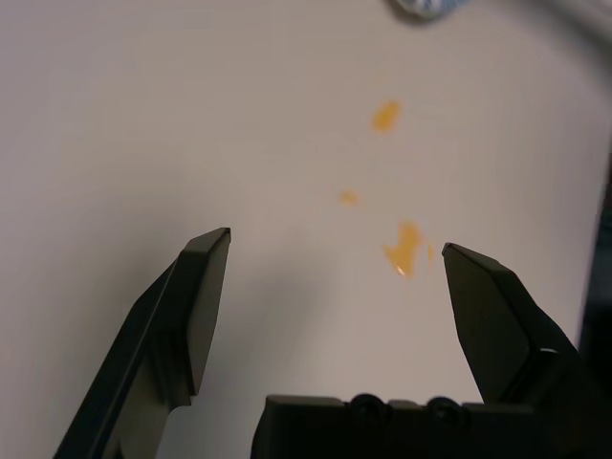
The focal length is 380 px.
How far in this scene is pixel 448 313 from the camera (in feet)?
0.87

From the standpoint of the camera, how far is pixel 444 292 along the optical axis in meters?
0.27

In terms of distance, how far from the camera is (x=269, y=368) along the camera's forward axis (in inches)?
9.19

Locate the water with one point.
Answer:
(405, 250)
